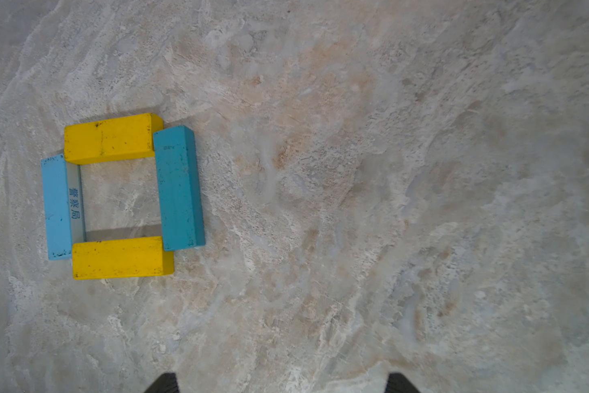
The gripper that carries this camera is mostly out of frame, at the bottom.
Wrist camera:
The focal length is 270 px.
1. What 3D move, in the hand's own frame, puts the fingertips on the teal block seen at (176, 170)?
left: 87 millimeters, up: 33 millimeters, forward: 148 millimeters
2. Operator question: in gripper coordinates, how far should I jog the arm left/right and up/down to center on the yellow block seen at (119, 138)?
left: 140 millimeters, up: 52 millimeters
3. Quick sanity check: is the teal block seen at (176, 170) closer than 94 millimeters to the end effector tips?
no
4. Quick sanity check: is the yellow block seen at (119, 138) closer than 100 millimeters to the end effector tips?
no
